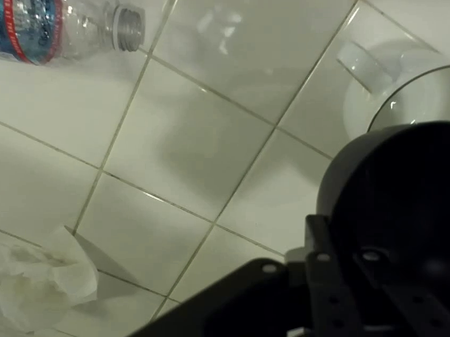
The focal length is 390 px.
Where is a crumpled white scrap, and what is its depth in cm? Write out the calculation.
Location: (40, 286)
Endpoints: (20, 245), (64, 316)
Apparent size = sqrt((64 - 20)**2 + (316 - 245)**2) = 84 px
True size ~ 8.2 cm
Depth = focal length * true size / apparent size = 390 * 8.2 / 84 = 38.1 cm
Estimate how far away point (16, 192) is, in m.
0.350
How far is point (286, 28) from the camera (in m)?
0.288
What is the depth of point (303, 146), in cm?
33.3
